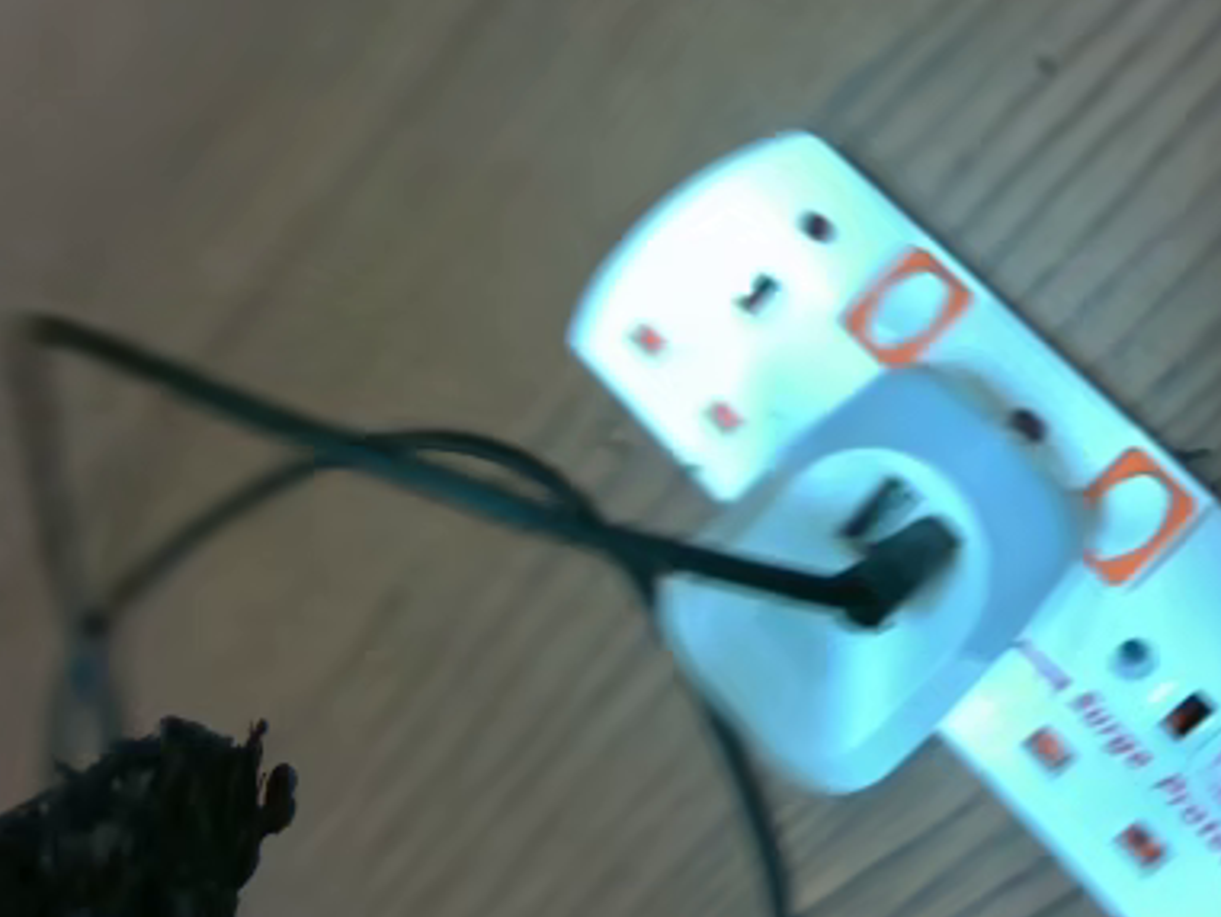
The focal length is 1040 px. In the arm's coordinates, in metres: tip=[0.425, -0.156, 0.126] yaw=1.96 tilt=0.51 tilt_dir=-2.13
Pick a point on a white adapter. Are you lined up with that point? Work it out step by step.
White adapter: at (834, 690)
Spot straight below the gripper: (906, 620)
Error right in the picture ≈ -0.012 m
Error up in the picture ≈ -0.013 m
Picture right, in the arm's axes = (cos(yaw), sin(yaw)) = (cos(1.96), sin(1.96)) = (-0.379, 0.925)
Picture up, in the arm's axes = (-sin(yaw), cos(yaw)) = (-0.925, -0.379)
Move = error right * picture right + error up * picture up = -0.012 * (-0.379, 0.925) + (-0.013) * (-0.925, -0.379) = (0.017, -0.006) m
New position = tip + move = (0.425, -0.156) + (0.017, -0.006) = (0.442, -0.162) m
Distance to move = sqrt(0.017^2 + (-0.006)^2) = 0.018 m
Lined up (within 0.02 m)? 0.018 < 0.02, so yes
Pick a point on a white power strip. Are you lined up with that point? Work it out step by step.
White power strip: at (780, 290)
Spot straight below the gripper: (906, 620)
Error right in the picture ≈ -0.032 m
Error up in the picture ≈ 0.054 m
Picture right, in the arm's axes = (cos(yaw), sin(yaw)) = (cos(1.96), sin(1.96)) = (-0.379, 0.925)
Picture up, in the arm's axes = (-sin(yaw), cos(yaw)) = (-0.925, -0.379)
Move = error right * picture right + error up * picture up = -0.032 * (-0.379, 0.925) + 0.054 * (-0.925, -0.379) = (-0.038, -0.050) m
New position = tip + move = (0.425, -0.156) + (-0.038, -0.050) = (0.387, -0.206) m
Distance to move = sqrt((-0.038)^2 + (-0.050)^2) = 0.063 m
Lined up (within 0.02 m)? 0.063 >= 0.02, so no
